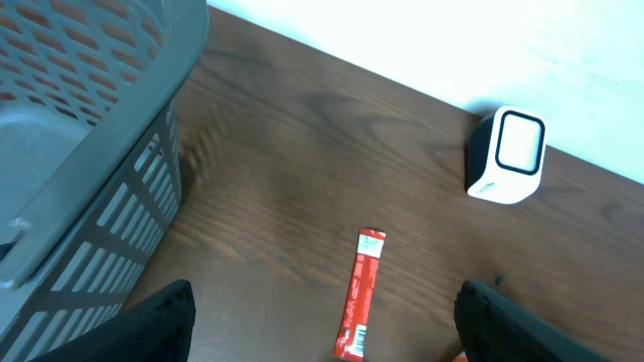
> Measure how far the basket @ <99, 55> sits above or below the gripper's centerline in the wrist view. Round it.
Estimate: 5 centimetres up.
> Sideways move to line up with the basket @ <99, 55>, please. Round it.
Just about 17 centimetres to the left.
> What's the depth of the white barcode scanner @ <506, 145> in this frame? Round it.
Depth: 45 centimetres.
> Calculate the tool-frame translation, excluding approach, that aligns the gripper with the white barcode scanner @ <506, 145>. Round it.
Move 25 centimetres to the right and 8 centimetres down.
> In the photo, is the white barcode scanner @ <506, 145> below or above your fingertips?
In the photo, the white barcode scanner @ <506, 145> is above the fingertips.
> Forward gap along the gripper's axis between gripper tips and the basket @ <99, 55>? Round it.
19 centimetres forward.
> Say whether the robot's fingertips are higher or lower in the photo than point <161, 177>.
The robot's fingertips are lower in the photo.
